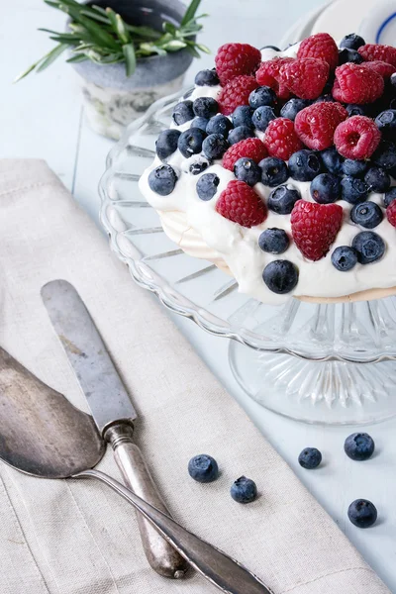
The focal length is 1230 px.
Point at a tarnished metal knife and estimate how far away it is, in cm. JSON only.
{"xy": [110, 411], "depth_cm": 63.1}
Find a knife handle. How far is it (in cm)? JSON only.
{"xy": [147, 493], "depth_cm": 59.4}
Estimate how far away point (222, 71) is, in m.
0.63
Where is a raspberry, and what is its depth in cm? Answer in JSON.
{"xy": [315, 228], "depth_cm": 55.4}
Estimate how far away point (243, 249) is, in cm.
57.4
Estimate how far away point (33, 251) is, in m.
0.73
